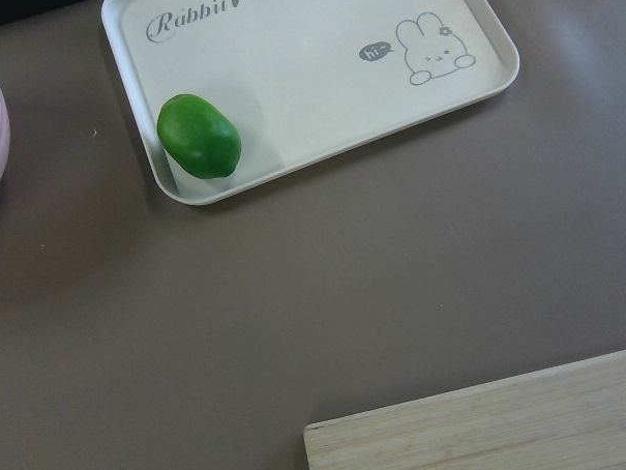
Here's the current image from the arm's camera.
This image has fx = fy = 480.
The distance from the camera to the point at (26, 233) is 36.7 centimetres.
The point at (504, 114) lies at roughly 38.9 centimetres from the camera.
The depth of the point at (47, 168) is 38.2 centimetres.
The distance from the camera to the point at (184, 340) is 34.1 centimetres.
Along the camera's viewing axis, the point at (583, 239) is 35.7 centimetres out.
